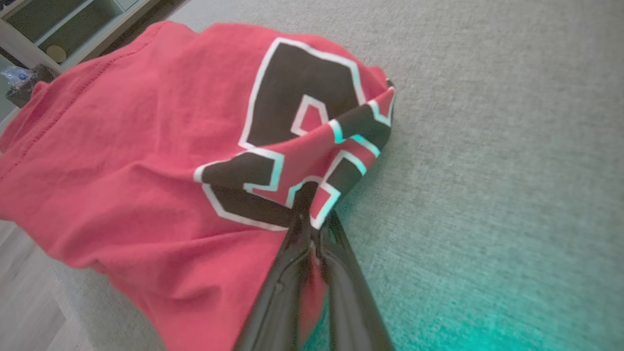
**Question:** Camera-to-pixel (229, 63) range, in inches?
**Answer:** 3.7 inches.

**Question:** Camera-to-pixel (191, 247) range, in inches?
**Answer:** 3.6 inches.

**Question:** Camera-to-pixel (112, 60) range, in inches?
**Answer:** 5.4 inches.

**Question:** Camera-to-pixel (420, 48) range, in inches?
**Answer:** 5.0 inches.

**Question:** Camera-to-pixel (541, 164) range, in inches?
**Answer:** 3.2 inches.

